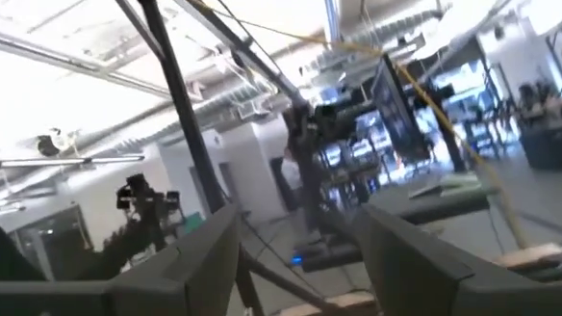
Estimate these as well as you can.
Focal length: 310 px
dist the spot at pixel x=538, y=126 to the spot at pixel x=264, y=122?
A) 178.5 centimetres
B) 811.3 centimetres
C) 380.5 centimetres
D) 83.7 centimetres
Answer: C
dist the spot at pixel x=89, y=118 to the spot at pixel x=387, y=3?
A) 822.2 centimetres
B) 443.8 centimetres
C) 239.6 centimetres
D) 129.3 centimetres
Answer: B
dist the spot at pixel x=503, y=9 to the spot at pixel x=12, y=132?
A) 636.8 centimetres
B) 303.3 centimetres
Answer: A
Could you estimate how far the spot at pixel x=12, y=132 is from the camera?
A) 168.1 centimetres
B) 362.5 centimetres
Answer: B
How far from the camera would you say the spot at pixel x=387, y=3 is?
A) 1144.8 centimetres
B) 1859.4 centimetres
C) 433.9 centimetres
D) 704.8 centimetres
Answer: C
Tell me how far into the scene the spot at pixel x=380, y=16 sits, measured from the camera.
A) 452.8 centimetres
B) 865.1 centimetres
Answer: A
